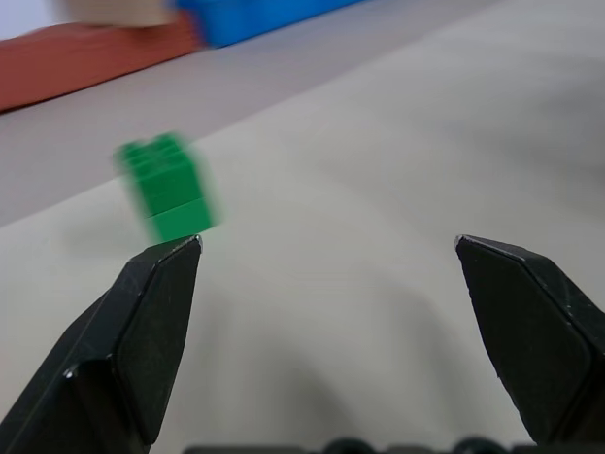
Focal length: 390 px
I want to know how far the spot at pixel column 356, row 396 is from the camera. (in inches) 4.5
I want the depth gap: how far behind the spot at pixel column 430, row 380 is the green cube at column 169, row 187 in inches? 2.5
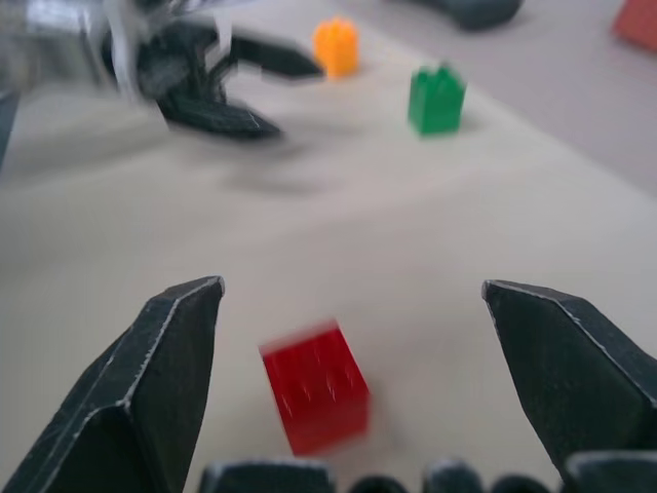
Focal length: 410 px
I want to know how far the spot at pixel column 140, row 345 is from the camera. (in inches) 2.6
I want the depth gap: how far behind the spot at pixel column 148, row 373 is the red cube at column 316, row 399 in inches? 3.0
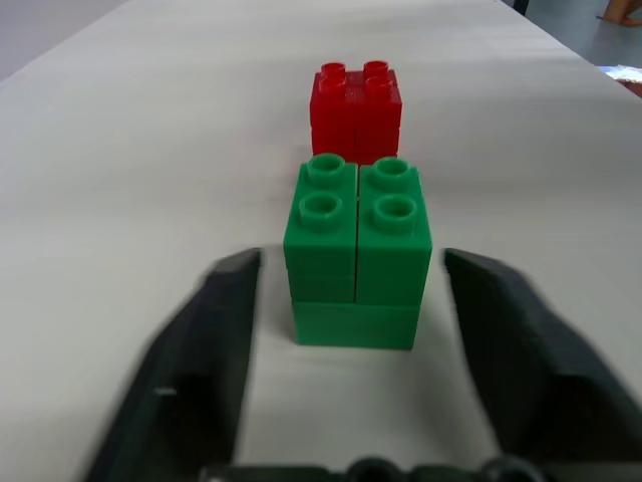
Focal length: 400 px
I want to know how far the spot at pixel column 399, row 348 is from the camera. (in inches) 4.0
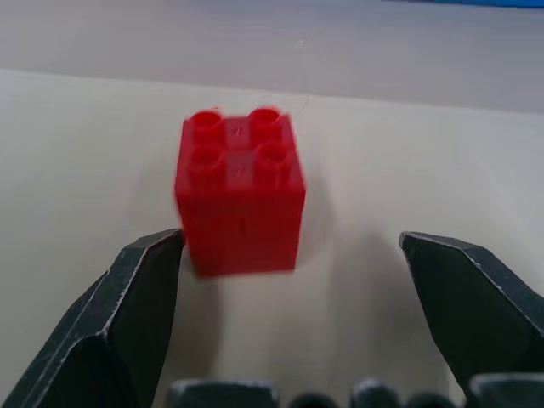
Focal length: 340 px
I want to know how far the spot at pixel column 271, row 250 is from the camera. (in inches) 3.9
